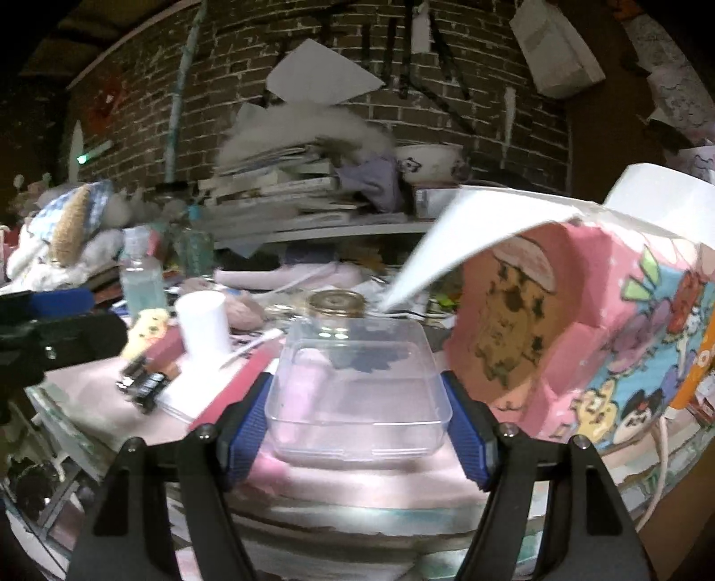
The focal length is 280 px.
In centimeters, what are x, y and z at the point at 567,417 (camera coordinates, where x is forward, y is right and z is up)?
(8.0, 8.6, -4.7)

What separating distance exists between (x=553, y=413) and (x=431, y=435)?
5.2 cm

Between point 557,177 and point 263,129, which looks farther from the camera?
point 557,177

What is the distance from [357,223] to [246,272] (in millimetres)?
156

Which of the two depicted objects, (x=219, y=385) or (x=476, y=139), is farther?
(x=476, y=139)

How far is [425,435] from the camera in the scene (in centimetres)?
9.5

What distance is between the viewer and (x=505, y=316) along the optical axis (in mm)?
146

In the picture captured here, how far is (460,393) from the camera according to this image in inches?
3.78

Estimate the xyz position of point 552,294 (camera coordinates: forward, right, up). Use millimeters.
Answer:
(100, 87, 4)

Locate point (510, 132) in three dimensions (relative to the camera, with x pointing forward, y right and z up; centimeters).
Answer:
(54.8, 41.4, 46.0)

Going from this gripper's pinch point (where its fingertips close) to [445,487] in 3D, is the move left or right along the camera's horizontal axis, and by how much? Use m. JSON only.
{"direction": "right", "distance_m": 0.043}

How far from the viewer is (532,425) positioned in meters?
0.10

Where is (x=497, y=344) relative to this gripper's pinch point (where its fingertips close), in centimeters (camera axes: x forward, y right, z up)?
(1.8, 8.2, 1.1)

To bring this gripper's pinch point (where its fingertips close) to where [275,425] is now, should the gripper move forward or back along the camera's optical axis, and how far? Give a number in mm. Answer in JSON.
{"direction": "back", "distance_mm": 37}

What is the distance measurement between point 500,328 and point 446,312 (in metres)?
0.15

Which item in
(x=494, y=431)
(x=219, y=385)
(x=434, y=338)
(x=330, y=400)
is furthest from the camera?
(x=434, y=338)

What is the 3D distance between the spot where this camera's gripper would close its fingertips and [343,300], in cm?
8.4

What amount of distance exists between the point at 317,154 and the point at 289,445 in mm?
444

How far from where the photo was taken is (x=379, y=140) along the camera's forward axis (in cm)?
47.1

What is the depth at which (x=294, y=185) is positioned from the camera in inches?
15.17

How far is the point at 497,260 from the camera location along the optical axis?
162mm

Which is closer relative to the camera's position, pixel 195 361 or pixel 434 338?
pixel 195 361

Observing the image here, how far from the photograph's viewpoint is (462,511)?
9.5 cm

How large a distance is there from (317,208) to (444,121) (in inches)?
18.89

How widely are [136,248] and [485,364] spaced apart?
309 mm

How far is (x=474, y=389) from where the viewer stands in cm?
16.1

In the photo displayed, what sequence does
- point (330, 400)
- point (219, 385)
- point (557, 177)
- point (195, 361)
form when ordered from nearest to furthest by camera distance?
point (330, 400)
point (219, 385)
point (195, 361)
point (557, 177)
